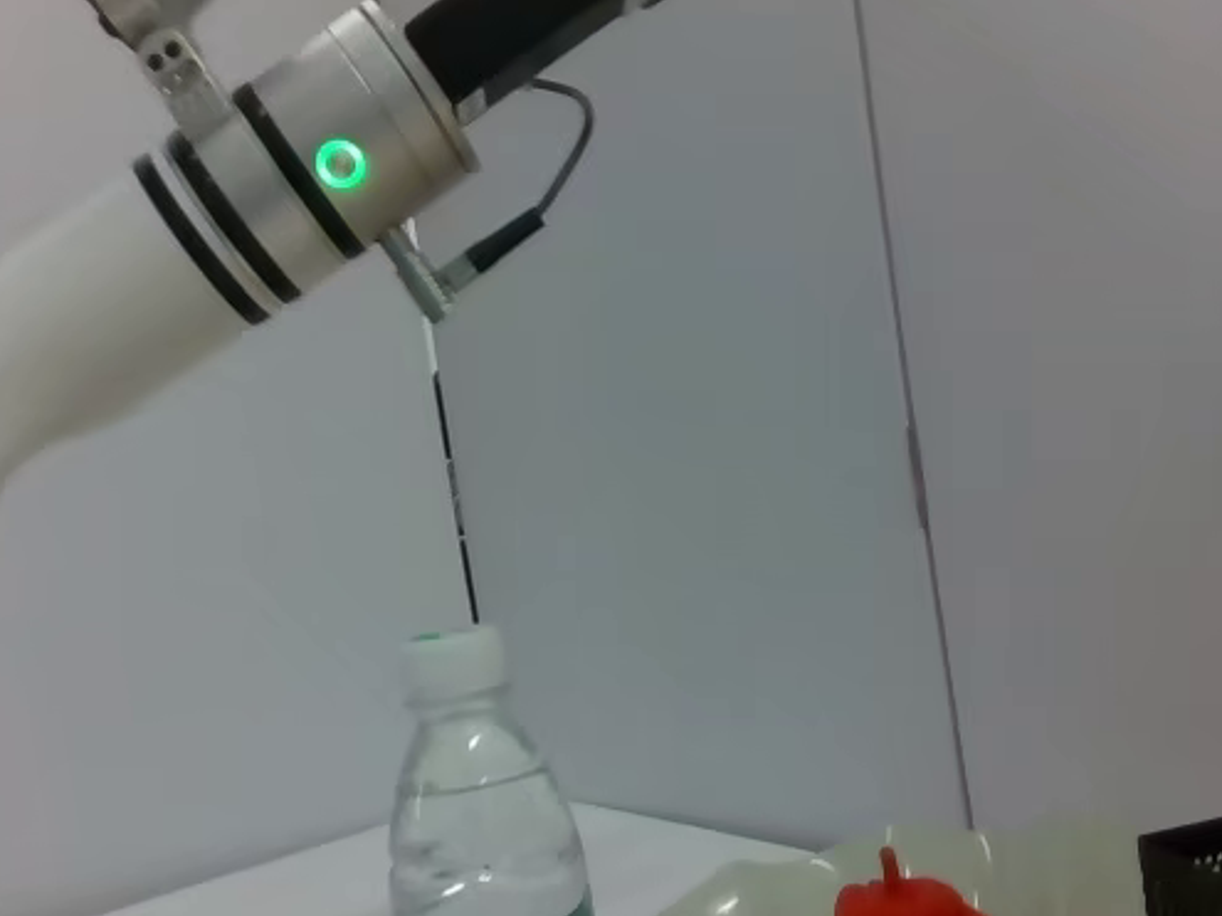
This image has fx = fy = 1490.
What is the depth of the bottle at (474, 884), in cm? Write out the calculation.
Real span ≈ 5.9 cm
Opposite edges: (392, 897), (587, 867)
Apparent span = √((587 - 392)² + (897 - 867)²) = 197 px
Depth = focal length × real span / apparent span = 1490 × 5.9 / 197 = 44.6 cm
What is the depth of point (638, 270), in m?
0.812
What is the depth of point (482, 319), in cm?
94.7
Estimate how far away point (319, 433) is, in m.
0.958
